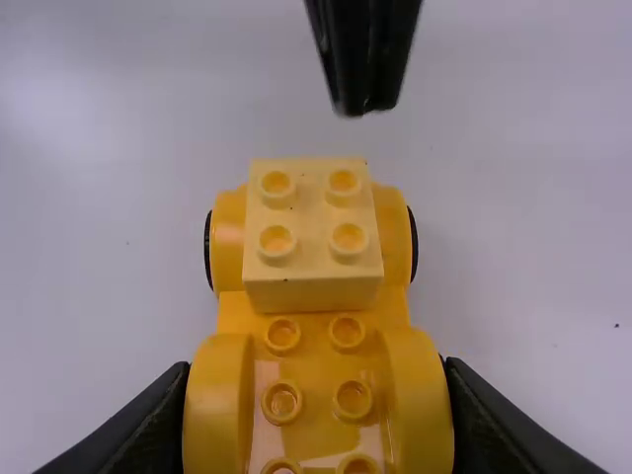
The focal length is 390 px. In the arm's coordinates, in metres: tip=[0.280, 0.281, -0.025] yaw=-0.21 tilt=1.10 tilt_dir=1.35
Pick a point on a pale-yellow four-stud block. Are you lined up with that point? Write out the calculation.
Pale-yellow four-stud block: pixel (313, 232)
Where the gripper would land if lowered vertically: (320, 383)
Error right in the image ≈ -0.001 m
Error up in the image ≈ 0.024 m
Image right, in the arm's axes = (cos(yaw), sin(yaw)) = (cos(-0.21), sin(-0.21)) = (0.978, -0.208)
Image up, in the arm's axes = (-sin(yaw), cos(yaw)) = (0.208, 0.978)
Move = error right · image right + error up · image up = -0.001 · (0.978, -0.208) + 0.024 · (0.208, 0.978) = (0.004, 0.024) m
New position = tip + move = (0.280, 0.281) + (0.004, 0.024) = (0.284, 0.305) m
Distance to move = √(0.004² + 0.024²) = 0.024 m
Lined up (within 0.02 m)? 0.024 ≥ 0.02, so no
